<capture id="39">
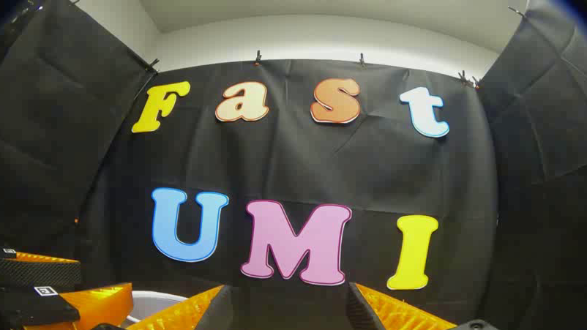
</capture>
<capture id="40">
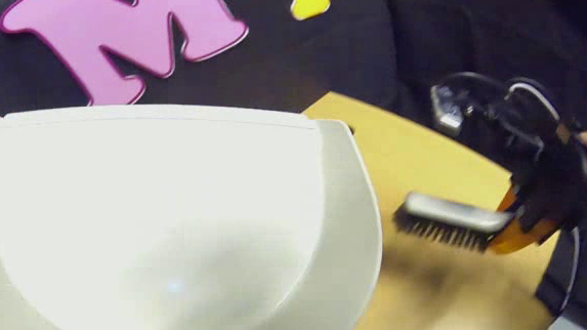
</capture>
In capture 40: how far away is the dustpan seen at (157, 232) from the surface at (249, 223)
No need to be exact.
4 cm.
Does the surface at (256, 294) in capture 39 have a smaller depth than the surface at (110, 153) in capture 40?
Nope.
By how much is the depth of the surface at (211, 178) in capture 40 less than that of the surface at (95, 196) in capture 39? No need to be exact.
66 cm.
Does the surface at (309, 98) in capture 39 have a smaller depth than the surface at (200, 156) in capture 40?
Nope.
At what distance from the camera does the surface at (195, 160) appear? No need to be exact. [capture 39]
89 cm.
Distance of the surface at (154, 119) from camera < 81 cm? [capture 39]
Nope.
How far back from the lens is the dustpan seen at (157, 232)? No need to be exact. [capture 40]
13 cm.
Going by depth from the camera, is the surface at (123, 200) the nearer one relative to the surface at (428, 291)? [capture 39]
Nope.
